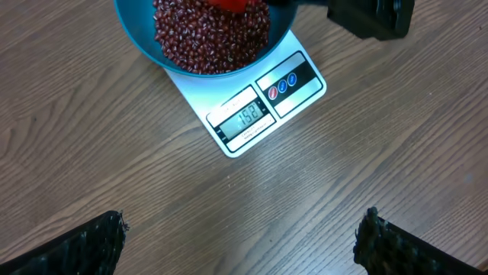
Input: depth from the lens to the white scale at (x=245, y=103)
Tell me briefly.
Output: The camera is 300 mm from the white scale at (x=245, y=103).
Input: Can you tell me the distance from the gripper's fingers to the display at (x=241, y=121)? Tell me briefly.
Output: 214 mm.
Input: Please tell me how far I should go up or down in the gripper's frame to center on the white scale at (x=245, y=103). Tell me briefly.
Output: It's 22 mm down in the gripper's frame.
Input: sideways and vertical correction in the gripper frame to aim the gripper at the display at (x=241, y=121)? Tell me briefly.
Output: The gripper should go 4 mm left and 42 mm down.
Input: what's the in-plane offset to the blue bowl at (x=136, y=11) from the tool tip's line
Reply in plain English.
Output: 109 mm left and 78 mm up to line up with the blue bowl at (x=136, y=11).
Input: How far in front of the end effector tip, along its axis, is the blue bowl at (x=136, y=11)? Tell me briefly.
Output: Close to 206 mm.
